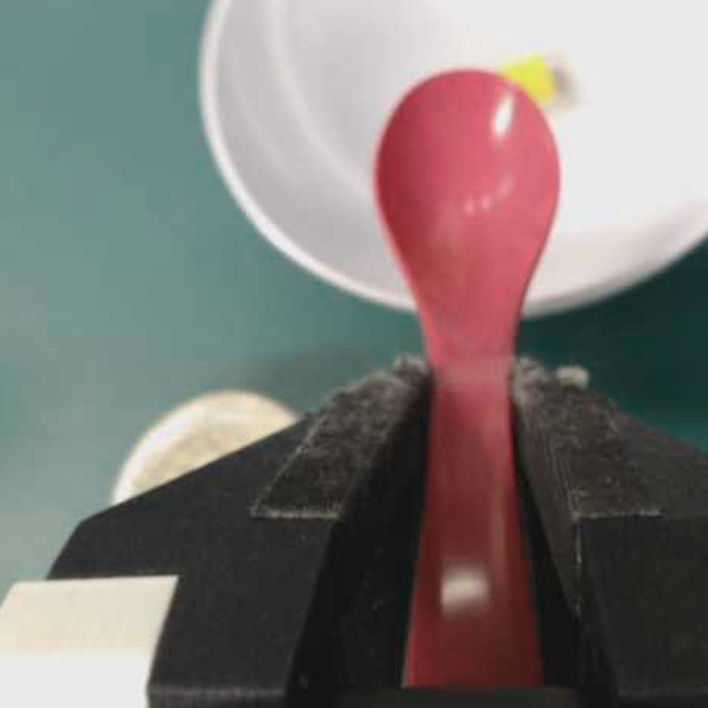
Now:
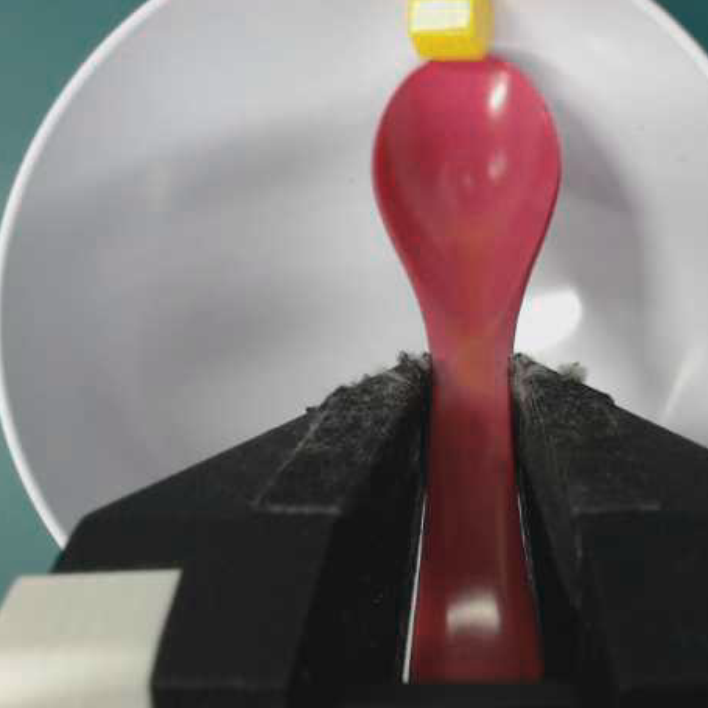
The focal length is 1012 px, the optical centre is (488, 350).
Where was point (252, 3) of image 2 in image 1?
out of view
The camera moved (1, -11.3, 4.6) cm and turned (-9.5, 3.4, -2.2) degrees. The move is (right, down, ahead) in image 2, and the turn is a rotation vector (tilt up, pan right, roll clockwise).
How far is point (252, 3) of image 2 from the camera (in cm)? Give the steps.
Match in image 1: out of view, so can't triangulate
Estimated depth ≈ 22.3 cm
